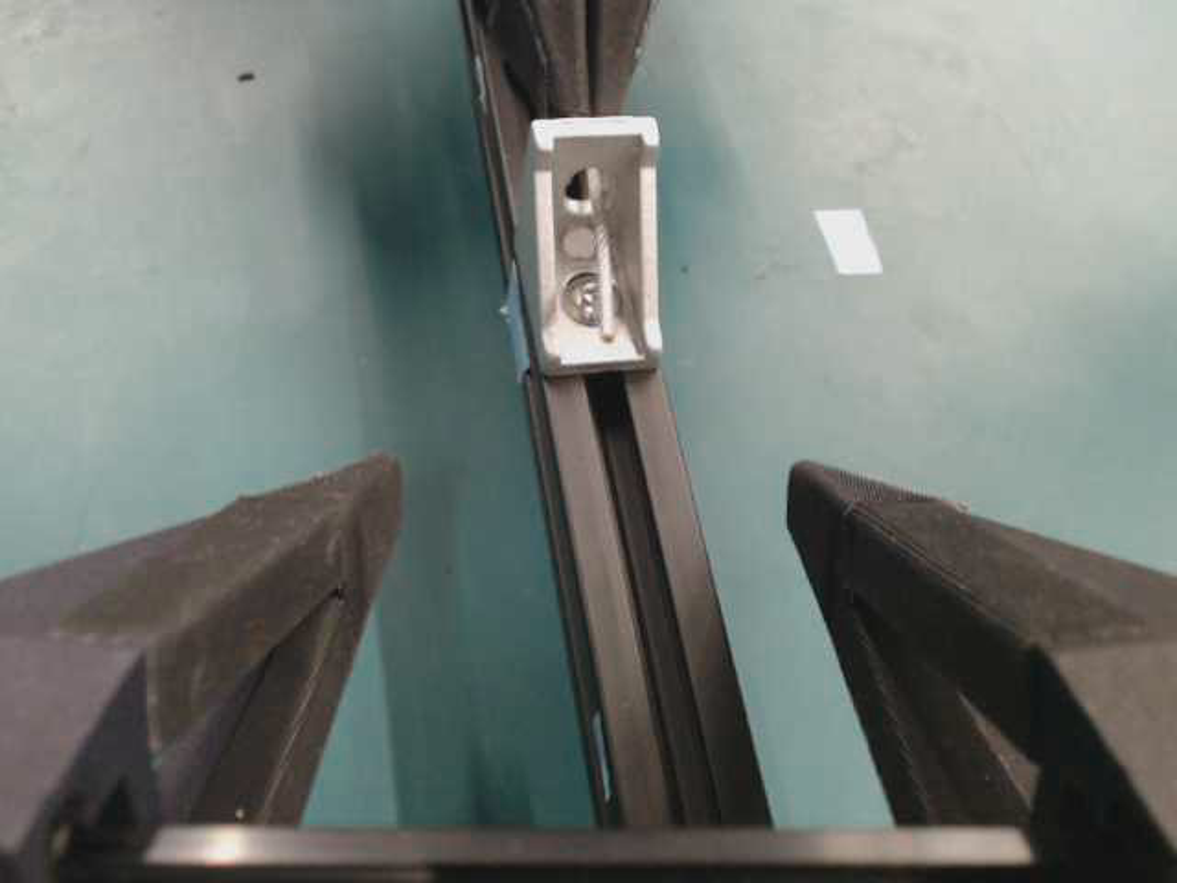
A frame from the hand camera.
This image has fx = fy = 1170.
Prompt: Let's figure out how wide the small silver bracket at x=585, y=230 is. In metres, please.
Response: ~0.023 m

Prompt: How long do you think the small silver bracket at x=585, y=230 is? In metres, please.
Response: ~0.037 m

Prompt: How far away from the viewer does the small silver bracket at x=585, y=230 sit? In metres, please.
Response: ~0.184 m

